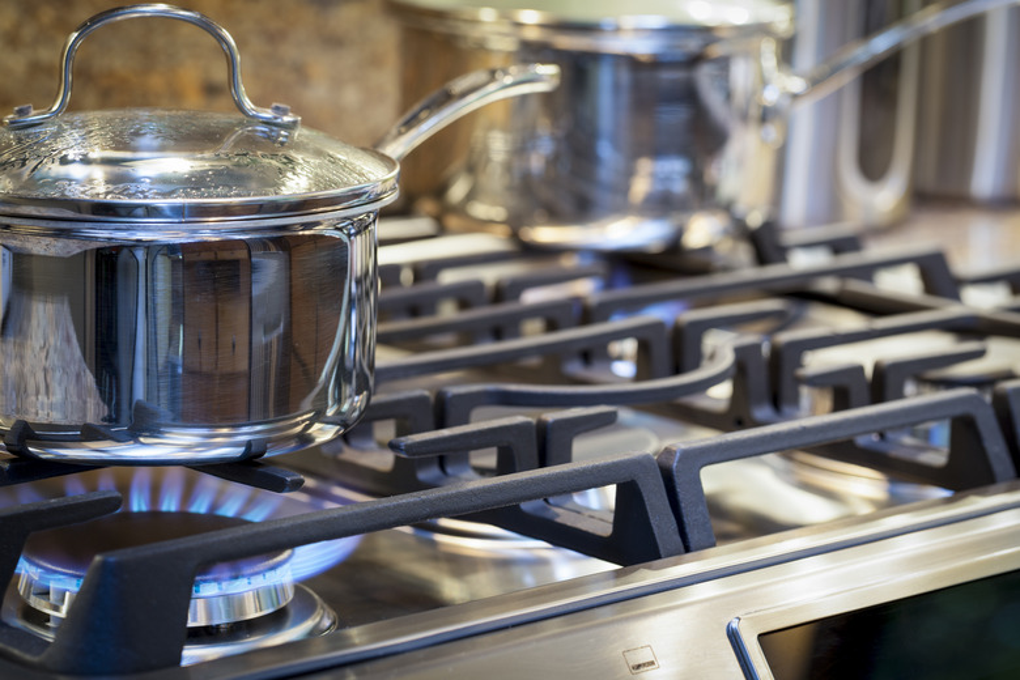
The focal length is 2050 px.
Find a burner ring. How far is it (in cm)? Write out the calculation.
Location: (215, 637)
Edge pixels: (0, 616), (335, 627)
Size in the image = √((335 - 0)² + (627 - 616)²) = 335 px
Physical size ≈ 11.1 cm
Depth = focal length · physical size / size in the image = 2050 · 11.1 / 335 = 67.9 cm
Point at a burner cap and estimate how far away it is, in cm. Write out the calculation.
Location: (147, 527)
Edge pixels: (24, 553), (290, 579)
Size in the image = √((290 - 24)² + (579 - 553)²) = 267 px
Physical size ≈ 9.1 cm
Depth = focal length · physical size / size in the image = 2050 · 9.1 / 267 = 69.9 cm
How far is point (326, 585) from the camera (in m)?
0.732
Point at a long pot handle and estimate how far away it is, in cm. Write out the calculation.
Location: (464, 102)
Edge pixels: (375, 144), (556, 66)
Size in the image = √((556 - 375)² + (144 - 66)²) = 197 px
Physical size ≈ 7.5 cm
Depth = focal length · physical size / size in the image = 2050 · 7.5 / 197 = 78.0 cm
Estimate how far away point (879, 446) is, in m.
0.844
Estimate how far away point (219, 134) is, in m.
0.681
